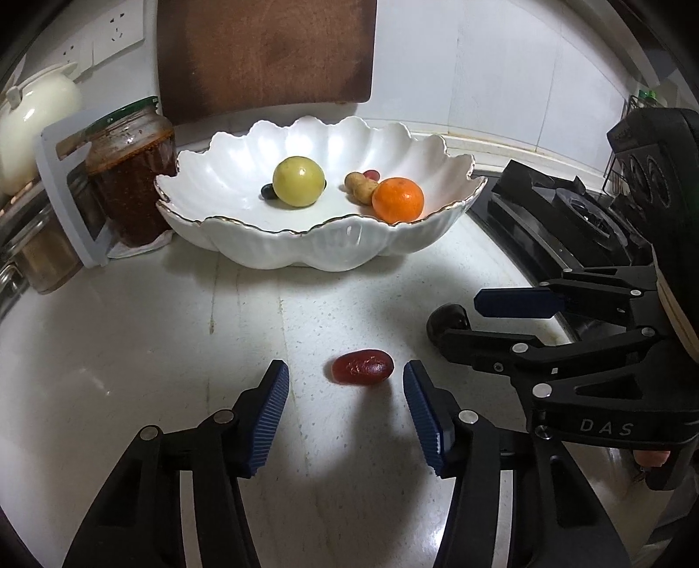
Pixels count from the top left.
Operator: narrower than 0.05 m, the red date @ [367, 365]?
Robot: Yes
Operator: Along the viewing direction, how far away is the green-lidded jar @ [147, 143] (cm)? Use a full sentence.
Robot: The estimated depth of the green-lidded jar @ [147, 143] from the camera is 16.1 cm.
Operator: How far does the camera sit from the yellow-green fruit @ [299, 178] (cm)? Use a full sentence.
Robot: The depth of the yellow-green fruit @ [299, 178] is 21.5 cm.
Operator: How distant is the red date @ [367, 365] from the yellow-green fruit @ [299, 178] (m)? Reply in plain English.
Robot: Straight-line distance, the yellow-green fruit @ [299, 178] to the red date @ [367, 365]: 0.168 m.
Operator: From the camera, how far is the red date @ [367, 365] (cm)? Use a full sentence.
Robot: The camera is separated from the red date @ [367, 365] by 13.4 cm.
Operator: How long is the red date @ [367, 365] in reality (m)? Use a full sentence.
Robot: The real-world length of the red date @ [367, 365] comes to approximately 0.033 m.
